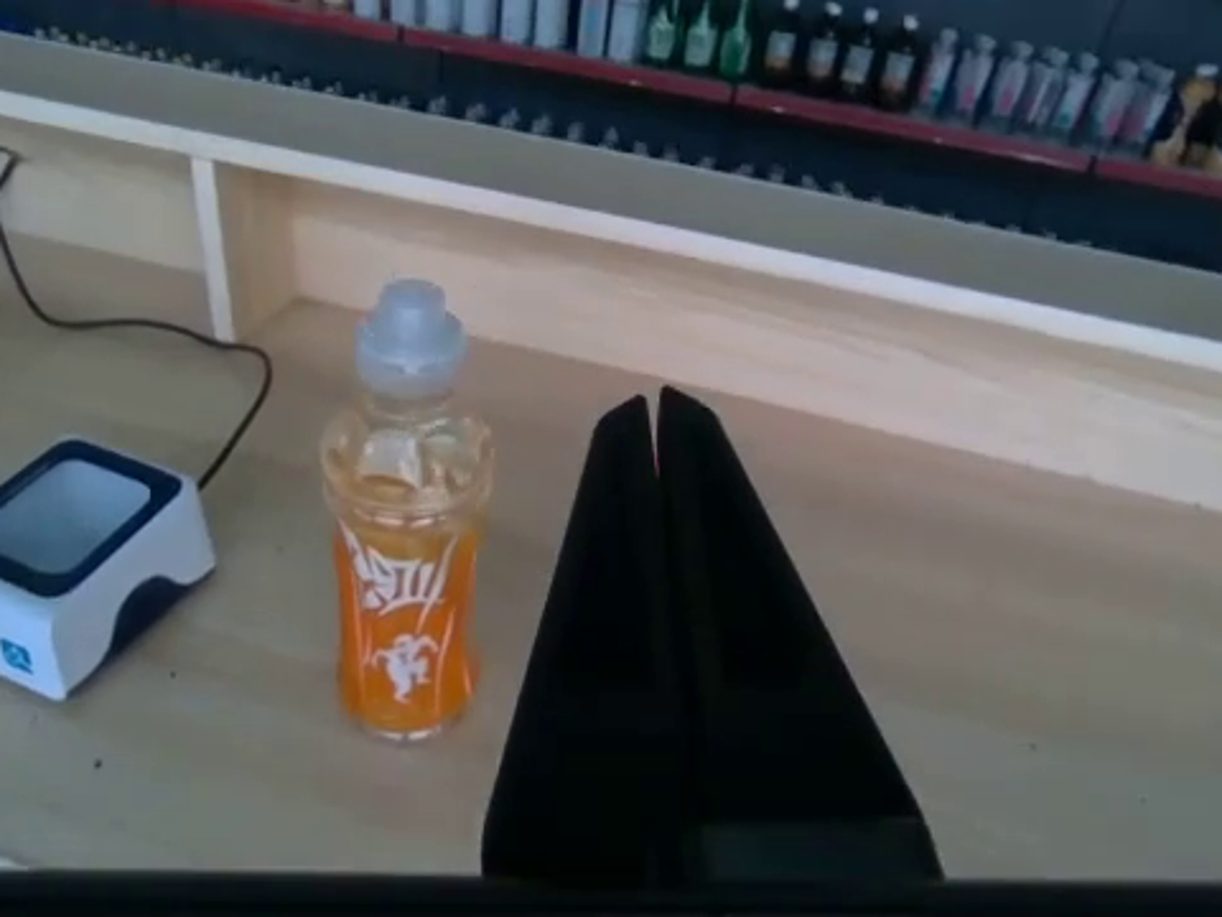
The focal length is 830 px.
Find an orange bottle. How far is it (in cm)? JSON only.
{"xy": [403, 551], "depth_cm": 31.9}
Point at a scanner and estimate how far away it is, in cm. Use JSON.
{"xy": [54, 561], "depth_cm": 38.8}
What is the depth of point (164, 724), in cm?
37.3
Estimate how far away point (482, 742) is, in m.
0.39
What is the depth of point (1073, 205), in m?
1.85
